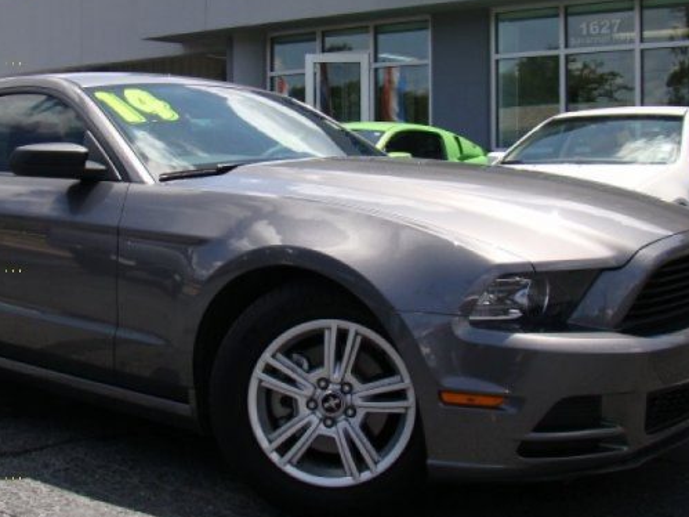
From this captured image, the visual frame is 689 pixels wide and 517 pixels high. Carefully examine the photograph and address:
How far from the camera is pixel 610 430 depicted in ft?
9.40

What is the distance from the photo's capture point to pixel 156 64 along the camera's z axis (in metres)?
21.0

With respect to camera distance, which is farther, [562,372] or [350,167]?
[350,167]

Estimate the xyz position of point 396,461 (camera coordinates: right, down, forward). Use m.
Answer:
(0.16, 0.61, 2.99)

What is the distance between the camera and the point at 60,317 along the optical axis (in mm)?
3678

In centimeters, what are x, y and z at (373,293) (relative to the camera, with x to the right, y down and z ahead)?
(8, 10, 291)

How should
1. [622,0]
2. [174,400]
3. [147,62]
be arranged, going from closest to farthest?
[174,400] → [622,0] → [147,62]

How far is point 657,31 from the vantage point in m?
12.4

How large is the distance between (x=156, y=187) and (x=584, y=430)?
66.5 inches

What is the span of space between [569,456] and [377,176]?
1211mm

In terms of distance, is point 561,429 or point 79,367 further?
point 79,367

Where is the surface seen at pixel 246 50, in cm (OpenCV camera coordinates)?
(-165, -351, 1622)

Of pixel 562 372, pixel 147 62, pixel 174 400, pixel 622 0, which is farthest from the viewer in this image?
pixel 147 62

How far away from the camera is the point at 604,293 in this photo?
2.90 metres

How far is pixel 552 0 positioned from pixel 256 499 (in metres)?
10.9

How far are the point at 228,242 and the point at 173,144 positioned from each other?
773 millimetres

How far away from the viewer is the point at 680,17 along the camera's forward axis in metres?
12.3

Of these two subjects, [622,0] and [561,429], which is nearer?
[561,429]

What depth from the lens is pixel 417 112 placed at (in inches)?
576

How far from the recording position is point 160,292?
11.0 ft

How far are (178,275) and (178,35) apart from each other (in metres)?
14.0

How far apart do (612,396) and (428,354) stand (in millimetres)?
527

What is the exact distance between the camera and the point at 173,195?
3.44 meters
